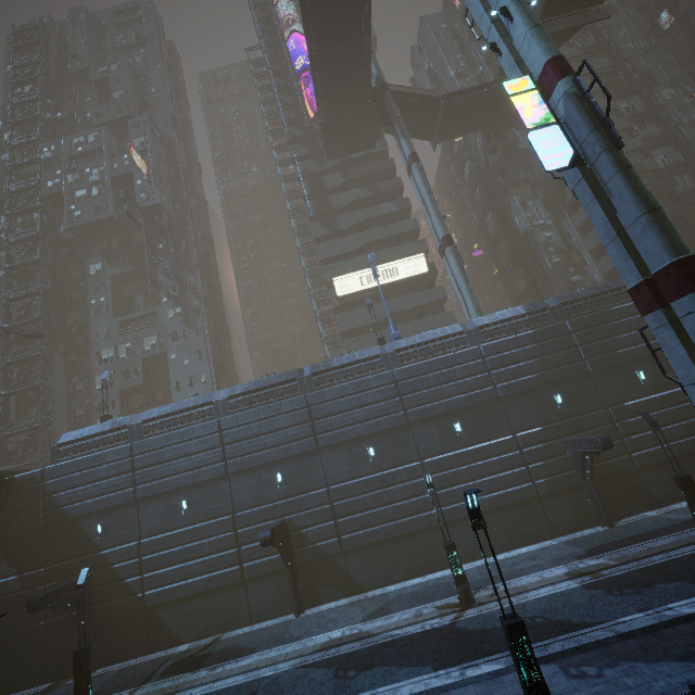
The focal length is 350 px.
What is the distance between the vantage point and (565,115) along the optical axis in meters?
13.1

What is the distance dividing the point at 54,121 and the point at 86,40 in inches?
570

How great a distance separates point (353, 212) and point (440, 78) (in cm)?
2505

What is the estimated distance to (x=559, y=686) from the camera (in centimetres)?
952

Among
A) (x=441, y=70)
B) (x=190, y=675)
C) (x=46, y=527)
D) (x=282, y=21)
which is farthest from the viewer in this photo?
(x=282, y=21)

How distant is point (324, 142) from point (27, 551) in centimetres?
4406

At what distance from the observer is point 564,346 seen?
22.8 meters

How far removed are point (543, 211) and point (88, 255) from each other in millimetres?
55406

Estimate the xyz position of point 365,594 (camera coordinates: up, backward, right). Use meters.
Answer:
(-13.83, -19.45, 1.00)

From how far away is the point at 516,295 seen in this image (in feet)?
138

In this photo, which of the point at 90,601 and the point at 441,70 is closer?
the point at 90,601

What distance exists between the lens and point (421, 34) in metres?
49.2

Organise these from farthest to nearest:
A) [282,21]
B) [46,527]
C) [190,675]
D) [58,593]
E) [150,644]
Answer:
[282,21], [46,527], [150,644], [58,593], [190,675]

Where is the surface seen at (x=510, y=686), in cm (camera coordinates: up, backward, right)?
(-977, -1001, 471)

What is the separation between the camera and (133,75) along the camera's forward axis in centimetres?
5309

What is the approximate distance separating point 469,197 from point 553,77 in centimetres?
3520

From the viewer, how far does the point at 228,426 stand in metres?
22.9

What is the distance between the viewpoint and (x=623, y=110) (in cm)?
4328

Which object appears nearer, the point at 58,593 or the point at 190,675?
the point at 190,675

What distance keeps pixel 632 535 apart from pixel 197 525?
23.9 metres

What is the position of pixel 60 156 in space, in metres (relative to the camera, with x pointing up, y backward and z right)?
(25.18, -45.91, -37.94)

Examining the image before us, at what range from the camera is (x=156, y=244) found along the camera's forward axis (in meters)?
44.4

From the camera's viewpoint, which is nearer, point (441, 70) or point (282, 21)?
point (441, 70)
